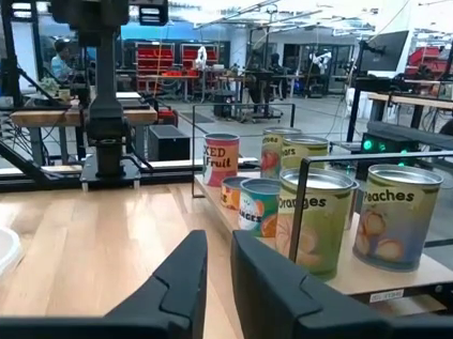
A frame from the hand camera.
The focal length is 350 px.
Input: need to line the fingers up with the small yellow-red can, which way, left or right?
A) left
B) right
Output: B
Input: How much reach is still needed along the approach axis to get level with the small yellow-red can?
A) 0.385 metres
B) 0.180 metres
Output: A
